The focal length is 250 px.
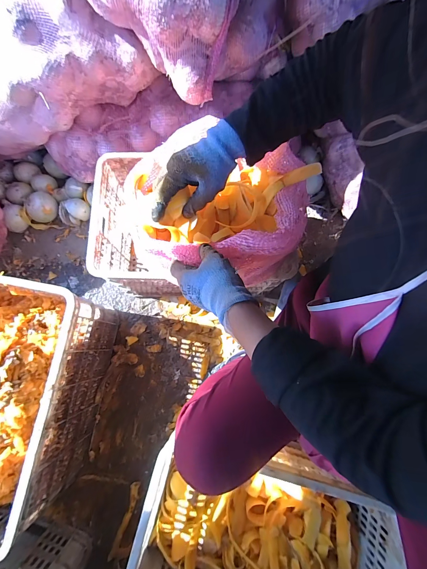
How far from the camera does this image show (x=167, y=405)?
0.78 meters

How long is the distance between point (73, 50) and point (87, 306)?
568 millimetres

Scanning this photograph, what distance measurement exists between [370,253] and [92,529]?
0.96 meters

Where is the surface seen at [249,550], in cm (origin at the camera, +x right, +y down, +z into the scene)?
(8.5, 62.5, 59.9)

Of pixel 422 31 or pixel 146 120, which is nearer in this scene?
pixel 422 31

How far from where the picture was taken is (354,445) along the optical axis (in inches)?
8.50

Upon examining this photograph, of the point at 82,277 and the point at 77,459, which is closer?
the point at 77,459

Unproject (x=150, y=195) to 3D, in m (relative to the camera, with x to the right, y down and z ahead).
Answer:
(-0.097, -0.136, 0.391)

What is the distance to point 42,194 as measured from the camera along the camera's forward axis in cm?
85.6

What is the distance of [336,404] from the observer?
0.24m

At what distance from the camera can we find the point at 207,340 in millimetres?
821

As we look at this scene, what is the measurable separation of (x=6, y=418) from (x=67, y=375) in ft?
0.41

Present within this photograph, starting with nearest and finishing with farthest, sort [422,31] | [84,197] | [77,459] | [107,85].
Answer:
[422,31]
[107,85]
[77,459]
[84,197]

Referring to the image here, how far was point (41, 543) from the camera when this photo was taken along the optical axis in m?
0.62

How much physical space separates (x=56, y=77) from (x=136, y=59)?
18.0 cm

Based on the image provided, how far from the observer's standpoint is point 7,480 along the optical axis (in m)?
0.50

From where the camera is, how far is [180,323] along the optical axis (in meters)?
0.83

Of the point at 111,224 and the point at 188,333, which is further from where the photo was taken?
the point at 188,333

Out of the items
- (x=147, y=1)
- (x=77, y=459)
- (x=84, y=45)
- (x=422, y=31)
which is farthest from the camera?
(x=77, y=459)

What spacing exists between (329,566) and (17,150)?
4.444 feet

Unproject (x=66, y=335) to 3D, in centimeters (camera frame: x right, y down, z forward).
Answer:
(-32.0, 11.1, 55.5)

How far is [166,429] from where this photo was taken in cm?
76.0

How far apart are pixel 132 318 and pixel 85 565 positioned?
0.63 metres
